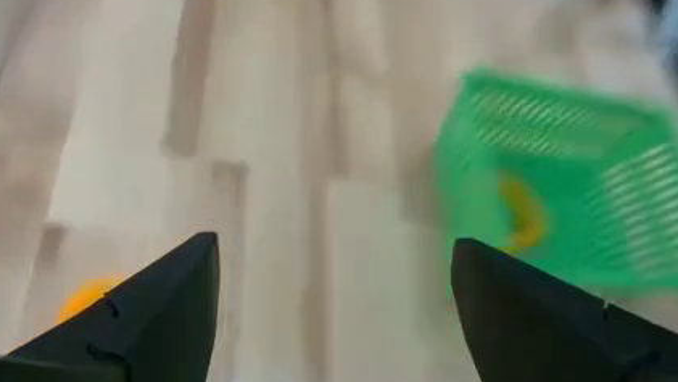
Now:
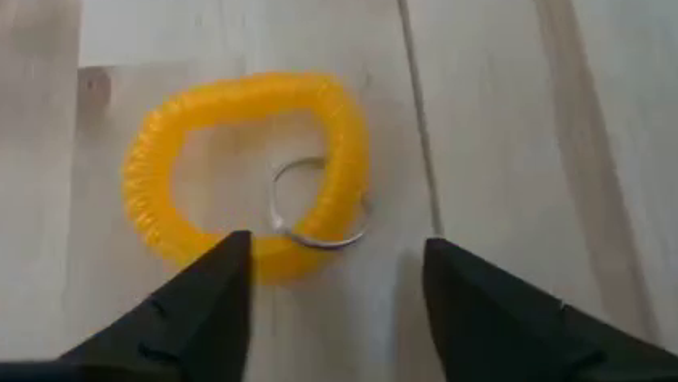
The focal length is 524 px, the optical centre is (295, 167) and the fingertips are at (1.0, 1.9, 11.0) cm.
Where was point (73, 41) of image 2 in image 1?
[45, 203]
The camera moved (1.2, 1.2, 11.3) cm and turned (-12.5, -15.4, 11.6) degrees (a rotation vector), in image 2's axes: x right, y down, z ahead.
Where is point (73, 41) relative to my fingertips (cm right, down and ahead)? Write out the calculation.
In image 1: (45, 203)
Lens distortion: small
Corrected for the turn = (45, 203) rotated by (12.5, 15.4, -11.6) degrees = (201, 122)
Shift in x = 201 − 73 = 128 px
Pixels from centre = 201 − 295 = -94 px
Depth = (focal length × move right − pixels from centre × move ahead) ÷ shift = (524 × 1.2 − (-94) × 11.3) ÷ 128 = (628.8 − (-1062.2)) ÷ 128 = 1691 ÷ 128 = 13.2 cm
Right of the camera = (x − centre x) × depth ÷ focal length = (73 − 295) × 13.2 ÷ 524 = -5.6 cm
Down from the camera = (y − centre y) × depth ÷ focal length = (41 − 167) × 13.2 ÷ 524 = -3.2 cm
From the fingertips = (right, down, depth) − fingertips = (-5.6, -3.2, 13.2) − (1.0, 1.9, 11.0) = (-6.6, -5.1, 2.2) cm
Between the fingers? no
